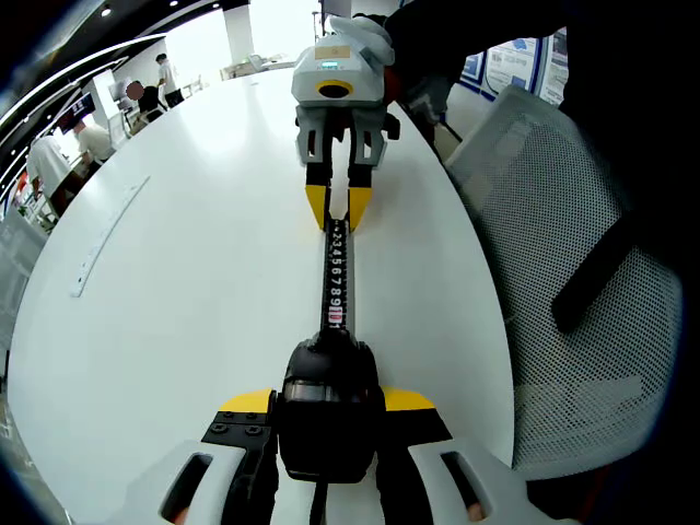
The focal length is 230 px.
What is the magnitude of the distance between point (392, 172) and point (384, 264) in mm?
164

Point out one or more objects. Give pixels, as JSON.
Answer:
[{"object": "mesh office chair", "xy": [570, 284]}]

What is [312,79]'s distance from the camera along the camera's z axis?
4.74 inches

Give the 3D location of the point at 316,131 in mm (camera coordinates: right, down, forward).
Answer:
(-21, -144, 197)

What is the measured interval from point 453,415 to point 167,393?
0.813 ft

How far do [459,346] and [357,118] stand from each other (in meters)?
0.228

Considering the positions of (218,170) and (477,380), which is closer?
(477,380)

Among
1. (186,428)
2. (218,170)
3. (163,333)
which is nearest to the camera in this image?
(186,428)

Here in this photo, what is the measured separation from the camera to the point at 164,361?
6.51 inches

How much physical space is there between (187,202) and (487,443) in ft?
1.513

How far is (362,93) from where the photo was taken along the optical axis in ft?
0.455

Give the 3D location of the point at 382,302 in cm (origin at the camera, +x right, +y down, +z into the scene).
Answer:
(3.8, 2.2, 19.9)

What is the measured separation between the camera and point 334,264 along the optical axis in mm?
214

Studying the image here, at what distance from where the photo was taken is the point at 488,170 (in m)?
0.254

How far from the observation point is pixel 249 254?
0.228 m

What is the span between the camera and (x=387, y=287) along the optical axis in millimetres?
207

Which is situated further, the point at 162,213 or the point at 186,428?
the point at 162,213

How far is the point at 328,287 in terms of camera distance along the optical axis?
20.3 centimetres
